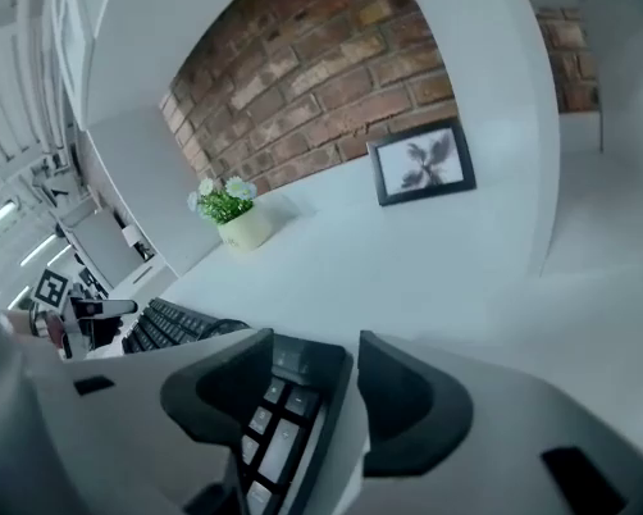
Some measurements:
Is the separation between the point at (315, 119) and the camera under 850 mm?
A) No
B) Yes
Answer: B
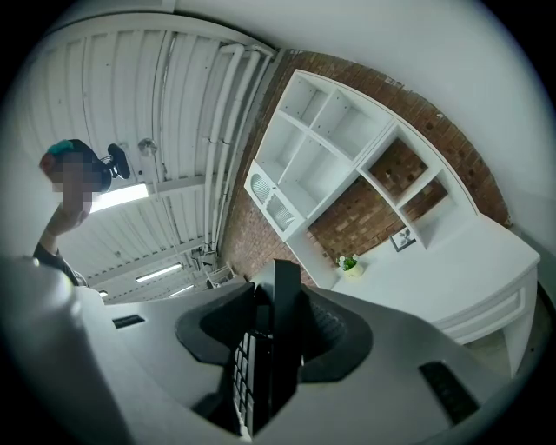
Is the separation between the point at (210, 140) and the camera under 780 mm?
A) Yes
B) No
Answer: B
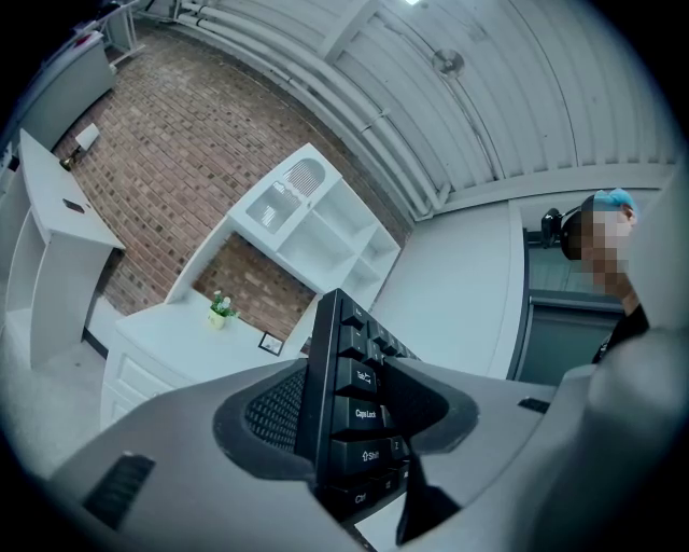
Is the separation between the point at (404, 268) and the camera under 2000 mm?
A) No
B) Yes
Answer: B
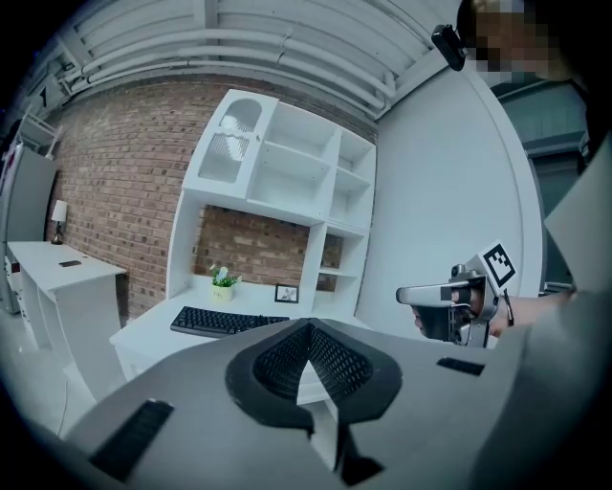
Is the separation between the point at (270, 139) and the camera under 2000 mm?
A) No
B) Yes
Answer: B
